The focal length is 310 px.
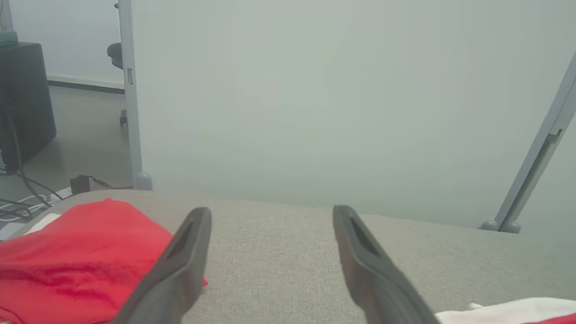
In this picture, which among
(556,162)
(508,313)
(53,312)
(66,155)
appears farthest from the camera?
(66,155)

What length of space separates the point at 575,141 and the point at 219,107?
885 mm

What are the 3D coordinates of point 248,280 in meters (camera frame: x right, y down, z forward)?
(-0.041, 0.126, 0.317)

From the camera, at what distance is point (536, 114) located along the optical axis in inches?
29.47

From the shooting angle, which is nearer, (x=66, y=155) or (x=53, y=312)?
(x=53, y=312)

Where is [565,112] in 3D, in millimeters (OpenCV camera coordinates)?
(666, -120, 749)

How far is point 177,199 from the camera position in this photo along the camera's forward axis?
45.8cm

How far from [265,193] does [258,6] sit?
17.05 inches

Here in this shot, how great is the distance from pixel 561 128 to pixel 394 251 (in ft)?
2.192

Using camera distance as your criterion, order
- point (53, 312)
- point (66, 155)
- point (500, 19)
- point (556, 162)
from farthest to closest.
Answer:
1. point (66, 155)
2. point (556, 162)
3. point (500, 19)
4. point (53, 312)

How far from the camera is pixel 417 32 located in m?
0.685

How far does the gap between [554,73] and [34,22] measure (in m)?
3.595

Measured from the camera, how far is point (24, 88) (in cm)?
132.3

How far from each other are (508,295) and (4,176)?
1654 mm

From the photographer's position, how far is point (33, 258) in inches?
10.28

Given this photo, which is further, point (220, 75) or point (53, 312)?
point (220, 75)

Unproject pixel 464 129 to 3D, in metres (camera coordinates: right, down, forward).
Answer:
(0.425, -0.078, 0.759)

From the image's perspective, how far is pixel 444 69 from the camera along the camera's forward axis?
71.2 cm

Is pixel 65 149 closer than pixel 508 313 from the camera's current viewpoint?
No

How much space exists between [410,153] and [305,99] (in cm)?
29.5

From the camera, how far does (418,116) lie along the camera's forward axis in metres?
0.747

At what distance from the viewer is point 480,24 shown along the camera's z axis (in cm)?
68.1

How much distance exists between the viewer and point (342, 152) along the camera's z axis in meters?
0.779
